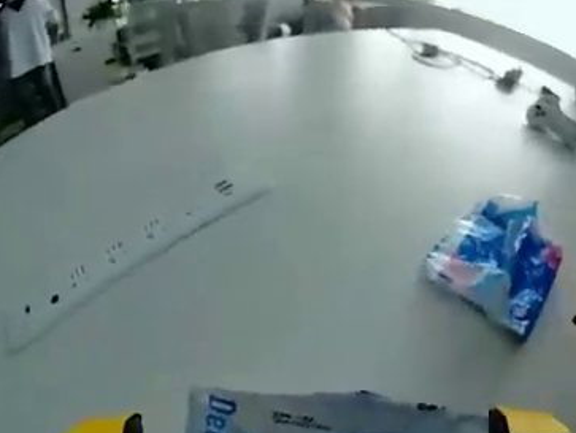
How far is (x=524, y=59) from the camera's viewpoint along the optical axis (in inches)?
58.26

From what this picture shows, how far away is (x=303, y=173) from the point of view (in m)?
0.35

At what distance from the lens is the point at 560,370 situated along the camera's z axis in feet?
0.57

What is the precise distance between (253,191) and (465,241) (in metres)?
0.20

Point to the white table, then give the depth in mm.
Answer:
(288,137), 420 mm

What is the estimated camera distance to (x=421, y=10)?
1.83m

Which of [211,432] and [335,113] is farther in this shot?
[335,113]

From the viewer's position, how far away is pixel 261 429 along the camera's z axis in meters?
0.15

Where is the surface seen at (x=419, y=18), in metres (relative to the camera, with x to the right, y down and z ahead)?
(0.839, -1.376, 1.864)

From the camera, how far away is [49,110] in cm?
193.5

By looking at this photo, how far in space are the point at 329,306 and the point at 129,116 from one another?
47.9cm

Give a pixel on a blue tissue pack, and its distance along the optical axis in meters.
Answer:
(500,264), 0.209 meters

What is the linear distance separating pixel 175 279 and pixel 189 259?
2.3 centimetres

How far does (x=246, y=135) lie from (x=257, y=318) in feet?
0.88

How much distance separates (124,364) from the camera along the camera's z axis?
19.5cm

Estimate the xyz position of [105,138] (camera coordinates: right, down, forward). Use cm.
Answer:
(-27.9, -13.0, 45.8)

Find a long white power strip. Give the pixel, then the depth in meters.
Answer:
(138,256), 0.271 meters

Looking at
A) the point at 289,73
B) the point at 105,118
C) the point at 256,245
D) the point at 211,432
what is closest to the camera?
the point at 211,432

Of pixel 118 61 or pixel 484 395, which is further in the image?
pixel 118 61

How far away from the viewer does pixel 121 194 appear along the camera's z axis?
342 mm
